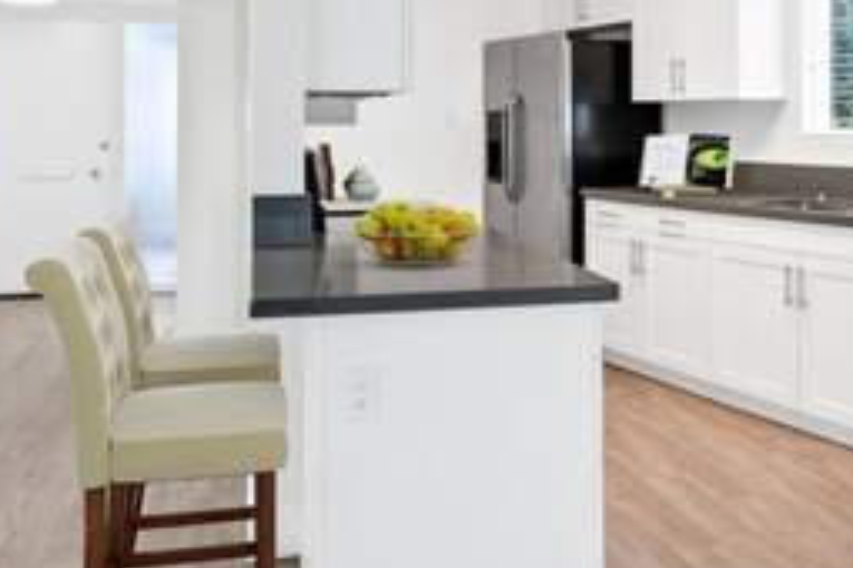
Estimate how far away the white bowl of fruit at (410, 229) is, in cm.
285.4
